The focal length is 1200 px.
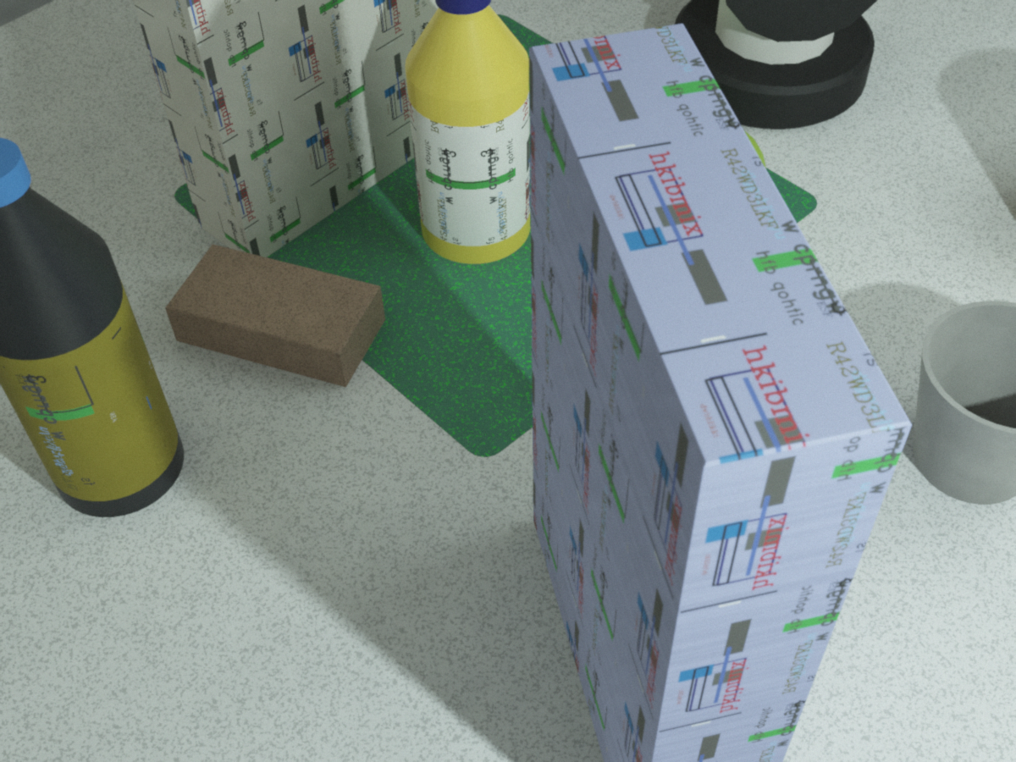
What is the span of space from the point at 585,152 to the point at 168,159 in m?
0.518

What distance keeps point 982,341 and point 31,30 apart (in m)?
0.714

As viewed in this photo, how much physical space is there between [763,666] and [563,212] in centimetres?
16.0

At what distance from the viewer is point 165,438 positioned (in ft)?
2.023

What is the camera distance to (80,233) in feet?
1.724

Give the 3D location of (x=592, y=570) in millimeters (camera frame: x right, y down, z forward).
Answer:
(33, 74, 470)

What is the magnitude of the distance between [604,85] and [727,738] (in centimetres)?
22.8

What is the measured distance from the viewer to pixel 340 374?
2.192 ft

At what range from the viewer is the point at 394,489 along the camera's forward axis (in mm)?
631

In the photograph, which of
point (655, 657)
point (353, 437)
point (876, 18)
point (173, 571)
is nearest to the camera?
point (655, 657)

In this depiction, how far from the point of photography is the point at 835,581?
34.9cm

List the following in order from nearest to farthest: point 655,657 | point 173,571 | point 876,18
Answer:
point 655,657, point 173,571, point 876,18

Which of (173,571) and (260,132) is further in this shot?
(260,132)

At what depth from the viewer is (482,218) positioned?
710mm

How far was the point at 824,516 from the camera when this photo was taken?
0.319 metres

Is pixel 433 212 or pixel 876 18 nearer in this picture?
pixel 433 212

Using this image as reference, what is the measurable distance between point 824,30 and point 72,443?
0.518m

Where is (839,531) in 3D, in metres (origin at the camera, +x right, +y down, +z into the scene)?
(0.090, 0.041, 0.327)

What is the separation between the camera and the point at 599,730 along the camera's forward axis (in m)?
0.528

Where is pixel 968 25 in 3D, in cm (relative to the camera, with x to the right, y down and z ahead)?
(34.0, -26.2, 88.9)

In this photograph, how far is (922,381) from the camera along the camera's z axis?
1.935 feet

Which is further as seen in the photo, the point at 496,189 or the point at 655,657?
the point at 496,189

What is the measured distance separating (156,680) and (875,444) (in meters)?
0.389
